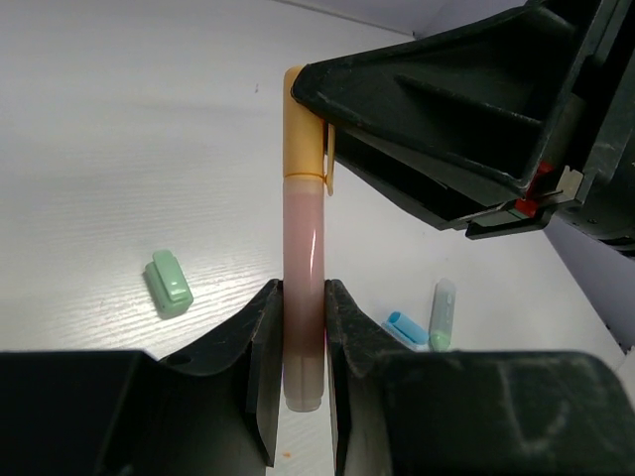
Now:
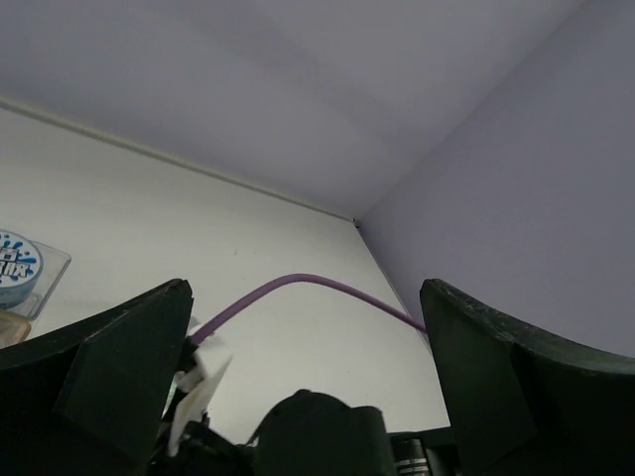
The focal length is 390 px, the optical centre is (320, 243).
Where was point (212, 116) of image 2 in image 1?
out of view
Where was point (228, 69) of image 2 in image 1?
out of view
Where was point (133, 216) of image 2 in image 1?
[95, 52]
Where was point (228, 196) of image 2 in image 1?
[236, 13]
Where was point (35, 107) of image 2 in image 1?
out of view
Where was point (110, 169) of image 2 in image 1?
out of view
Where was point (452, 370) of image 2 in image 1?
on the gripper
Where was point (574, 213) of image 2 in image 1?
out of view
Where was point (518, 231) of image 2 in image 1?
out of view
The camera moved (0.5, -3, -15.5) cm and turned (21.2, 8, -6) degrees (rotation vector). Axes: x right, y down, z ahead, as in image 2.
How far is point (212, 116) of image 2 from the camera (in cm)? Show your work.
Match in image 1: out of view, so can't triangulate
Depth by eye: about 69.3 cm
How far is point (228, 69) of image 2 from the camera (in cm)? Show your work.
Match in image 1: out of view, so can't triangulate
Depth by eye: about 63.8 cm
